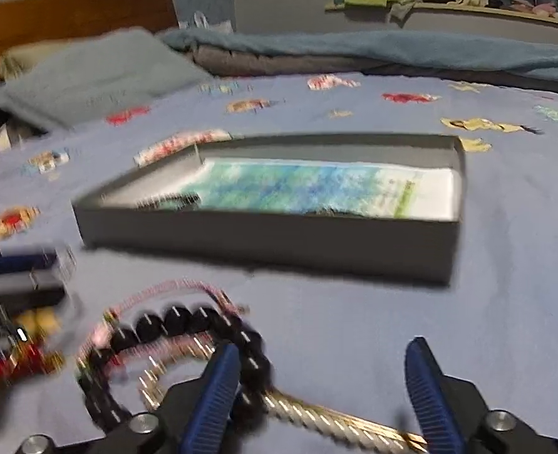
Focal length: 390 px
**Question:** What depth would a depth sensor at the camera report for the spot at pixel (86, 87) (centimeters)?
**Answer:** 94.1 cm

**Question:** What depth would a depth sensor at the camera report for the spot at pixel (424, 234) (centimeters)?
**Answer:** 17.7 cm

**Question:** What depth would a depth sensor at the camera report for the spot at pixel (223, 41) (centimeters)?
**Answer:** 136.1 cm

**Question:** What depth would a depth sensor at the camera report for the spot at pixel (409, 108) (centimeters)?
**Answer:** 65.7 cm

